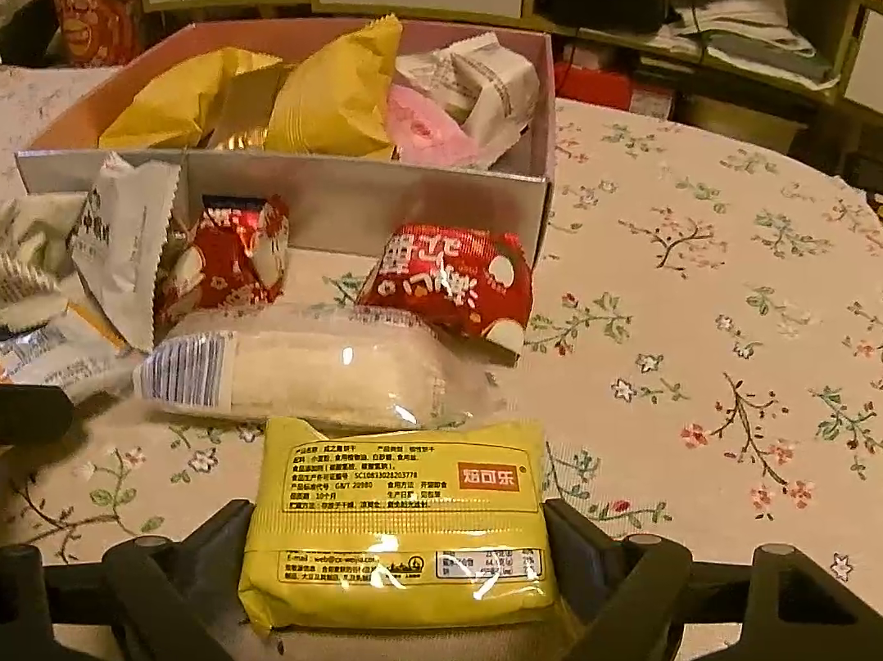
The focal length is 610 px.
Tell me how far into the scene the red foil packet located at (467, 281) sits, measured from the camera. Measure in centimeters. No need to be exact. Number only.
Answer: 20
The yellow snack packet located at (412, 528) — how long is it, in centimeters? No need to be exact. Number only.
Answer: 6
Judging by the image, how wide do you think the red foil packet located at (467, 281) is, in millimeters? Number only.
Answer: 35
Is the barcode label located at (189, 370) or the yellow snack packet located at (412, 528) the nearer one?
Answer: yellow snack packet
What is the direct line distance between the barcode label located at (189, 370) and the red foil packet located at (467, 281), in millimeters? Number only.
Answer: 93
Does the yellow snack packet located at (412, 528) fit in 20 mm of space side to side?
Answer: No.
